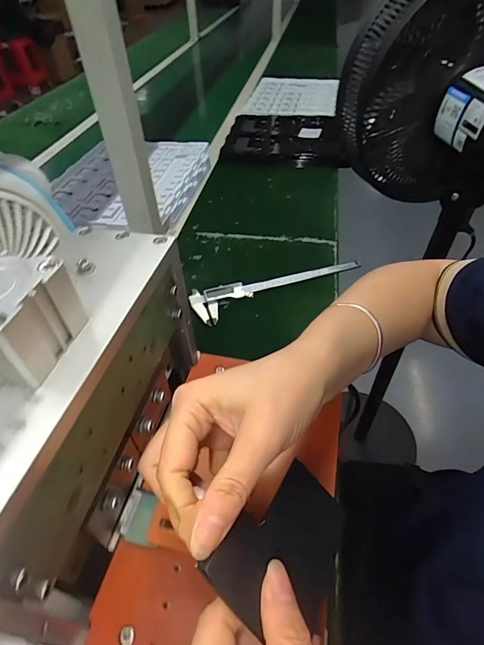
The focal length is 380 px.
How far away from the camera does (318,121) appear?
103.1 cm

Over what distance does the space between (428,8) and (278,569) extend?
656 mm

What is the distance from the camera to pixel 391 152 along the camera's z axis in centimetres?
61.0

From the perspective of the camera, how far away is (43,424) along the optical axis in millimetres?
174

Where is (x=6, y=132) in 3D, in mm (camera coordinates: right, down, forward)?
(-678, -549, 1087)

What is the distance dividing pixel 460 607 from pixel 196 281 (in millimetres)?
503

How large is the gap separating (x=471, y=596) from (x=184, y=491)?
7.49 inches

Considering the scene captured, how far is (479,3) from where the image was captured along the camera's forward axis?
1.709 ft

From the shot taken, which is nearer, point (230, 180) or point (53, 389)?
point (53, 389)

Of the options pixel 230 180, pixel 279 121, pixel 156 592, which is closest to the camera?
pixel 156 592

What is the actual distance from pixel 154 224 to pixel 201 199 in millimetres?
234

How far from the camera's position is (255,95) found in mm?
1248

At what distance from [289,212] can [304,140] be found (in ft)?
0.957

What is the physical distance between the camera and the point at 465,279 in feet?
1.064

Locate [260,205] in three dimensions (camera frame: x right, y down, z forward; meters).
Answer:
(0.040, -0.248, 0.801)

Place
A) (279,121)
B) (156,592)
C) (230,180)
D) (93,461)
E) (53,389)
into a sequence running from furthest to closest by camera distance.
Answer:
(279,121) → (230,180) → (156,592) → (93,461) → (53,389)

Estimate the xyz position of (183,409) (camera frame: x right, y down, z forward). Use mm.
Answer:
(-31, 45, 197)

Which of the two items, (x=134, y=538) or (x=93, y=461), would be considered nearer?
(x=93, y=461)

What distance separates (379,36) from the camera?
51.3 cm

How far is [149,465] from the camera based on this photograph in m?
0.205

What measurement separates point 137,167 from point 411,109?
480mm

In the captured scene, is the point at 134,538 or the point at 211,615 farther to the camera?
the point at 134,538

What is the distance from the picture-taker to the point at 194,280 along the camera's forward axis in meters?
0.619
